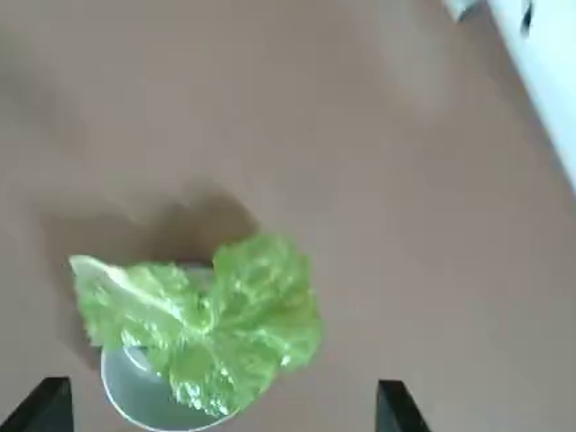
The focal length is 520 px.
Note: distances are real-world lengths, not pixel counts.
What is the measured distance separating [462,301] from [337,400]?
147 mm

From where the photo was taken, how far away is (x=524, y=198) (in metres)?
0.48

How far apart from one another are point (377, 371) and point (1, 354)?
1.003ft

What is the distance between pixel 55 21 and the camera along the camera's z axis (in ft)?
0.96

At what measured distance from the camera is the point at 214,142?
351mm

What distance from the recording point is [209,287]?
0.31 meters

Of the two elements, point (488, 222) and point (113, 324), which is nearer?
point (113, 324)

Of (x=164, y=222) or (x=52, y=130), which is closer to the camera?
(x=52, y=130)

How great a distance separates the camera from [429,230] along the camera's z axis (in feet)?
1.47

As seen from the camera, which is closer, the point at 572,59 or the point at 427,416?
the point at 572,59

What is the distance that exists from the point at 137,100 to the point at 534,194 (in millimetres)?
363

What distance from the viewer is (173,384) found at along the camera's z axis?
0.30 m

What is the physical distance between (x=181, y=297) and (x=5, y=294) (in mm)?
120

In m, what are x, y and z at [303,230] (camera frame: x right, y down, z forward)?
(0.012, 0.011, 0.397)

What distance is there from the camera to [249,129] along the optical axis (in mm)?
359

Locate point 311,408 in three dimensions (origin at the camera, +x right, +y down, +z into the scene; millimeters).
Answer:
(20, 167, 448)

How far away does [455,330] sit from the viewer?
19.34 inches
